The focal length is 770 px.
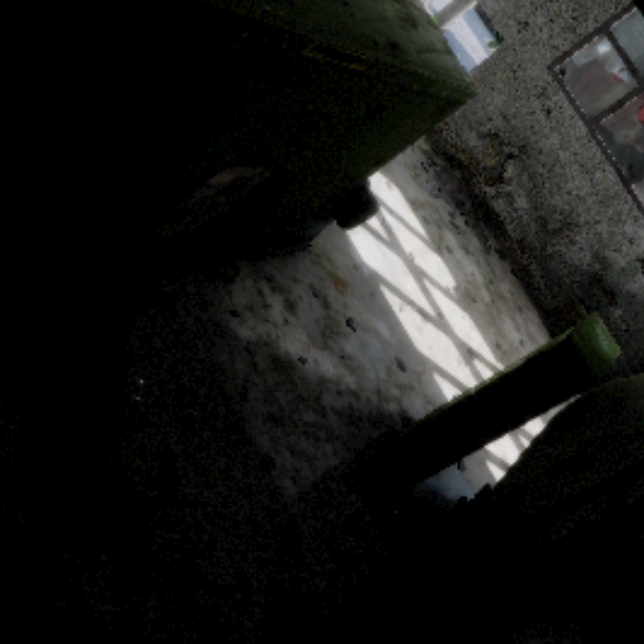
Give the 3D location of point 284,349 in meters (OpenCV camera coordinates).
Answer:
(-0.33, 0.26, 7.82)

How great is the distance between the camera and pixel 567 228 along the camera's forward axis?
13859 mm

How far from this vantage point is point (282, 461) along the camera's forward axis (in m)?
6.96

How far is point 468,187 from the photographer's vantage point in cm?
1471

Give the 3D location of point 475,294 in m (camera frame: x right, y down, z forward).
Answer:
(2.52, -0.46, 12.38)

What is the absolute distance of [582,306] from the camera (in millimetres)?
13967

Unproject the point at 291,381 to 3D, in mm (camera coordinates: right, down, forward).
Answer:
(-253, 553, 7644)

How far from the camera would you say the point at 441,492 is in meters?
8.56

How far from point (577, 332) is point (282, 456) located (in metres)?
2.85

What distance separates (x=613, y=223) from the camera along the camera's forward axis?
13417mm

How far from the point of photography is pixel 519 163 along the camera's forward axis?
14123mm

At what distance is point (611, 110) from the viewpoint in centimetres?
1313

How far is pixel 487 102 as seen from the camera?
1423 cm
